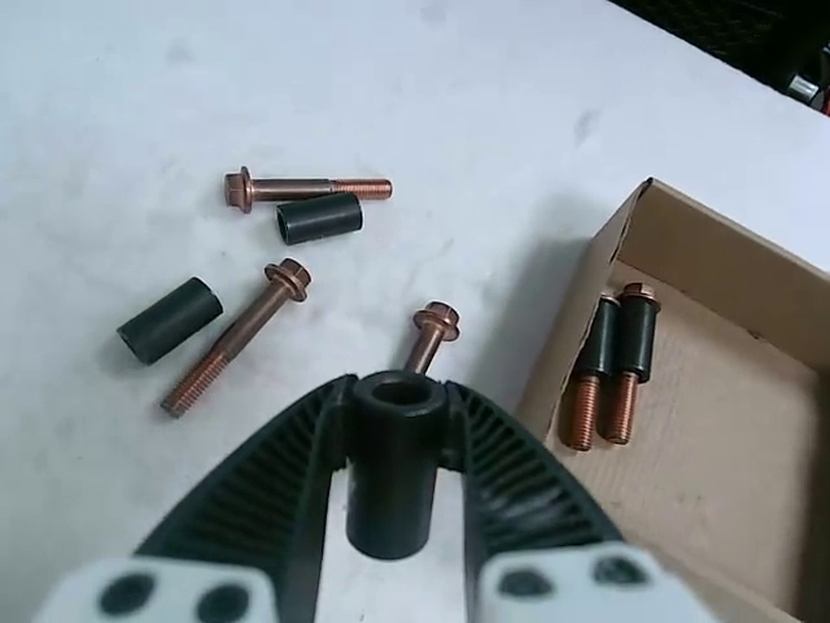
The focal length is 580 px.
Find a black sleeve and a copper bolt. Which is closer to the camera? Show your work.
Black sleeve: at (391, 473), depth ≈ 11.9 cm
Copper bolt: at (438, 319), depth ≈ 24.3 cm
Comparison: 11.9 < 24.3
Closer to the camera: black sleeve
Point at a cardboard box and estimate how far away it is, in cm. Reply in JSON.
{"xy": [728, 261], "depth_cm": 26.7}
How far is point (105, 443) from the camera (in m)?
0.205
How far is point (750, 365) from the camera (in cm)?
28.6
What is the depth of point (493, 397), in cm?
24.8
